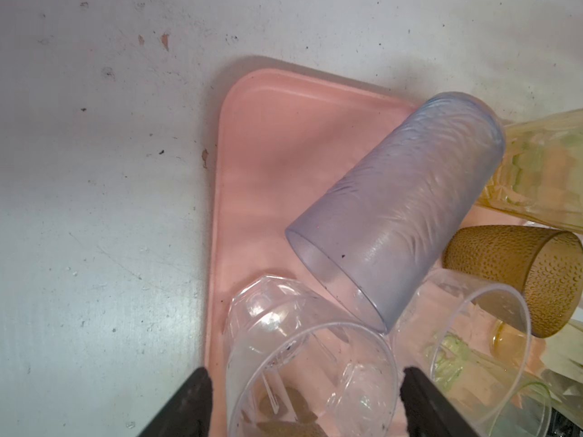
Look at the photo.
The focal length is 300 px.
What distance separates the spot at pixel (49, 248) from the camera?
It's about 17.3cm away.
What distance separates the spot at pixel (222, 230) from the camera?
It's about 20.0cm away.
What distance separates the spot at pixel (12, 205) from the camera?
It's about 16.5cm away.
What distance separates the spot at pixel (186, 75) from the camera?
It's about 18.2cm away.
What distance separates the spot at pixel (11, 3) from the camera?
It's about 15.3cm away.
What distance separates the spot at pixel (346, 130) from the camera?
It's about 22.0cm away.
